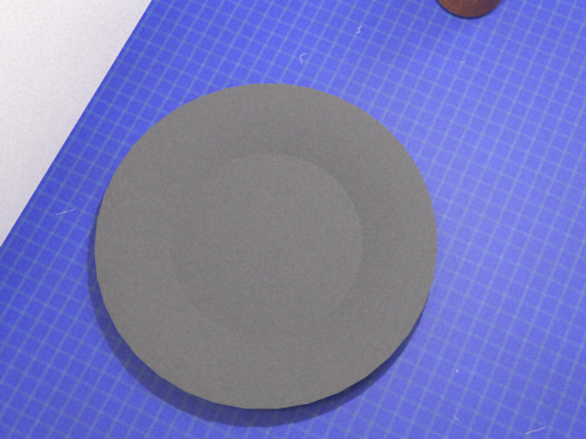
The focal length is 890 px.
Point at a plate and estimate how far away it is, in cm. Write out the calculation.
Pixel: (266, 246)
Endpoints: (94, 246), (436, 246)
Apparent size = 436 - 94 = 342 px
Real size ≈ 23.2 cm
Depth = focal length × real size / apparent size = 890 × 23.2 / 342 = 60.4 cm
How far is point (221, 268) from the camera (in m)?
0.611
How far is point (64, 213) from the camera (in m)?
0.632
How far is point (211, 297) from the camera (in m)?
0.604
